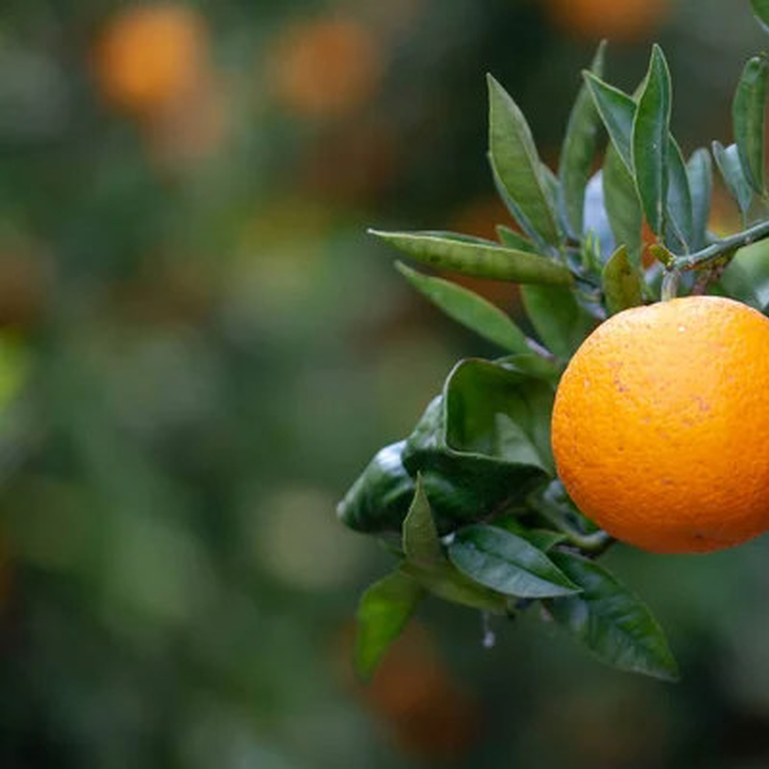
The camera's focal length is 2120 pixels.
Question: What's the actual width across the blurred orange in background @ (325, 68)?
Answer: I'd estimate 0.076m.

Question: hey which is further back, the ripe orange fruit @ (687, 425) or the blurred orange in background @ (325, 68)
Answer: The more distant is the blurred orange in background.

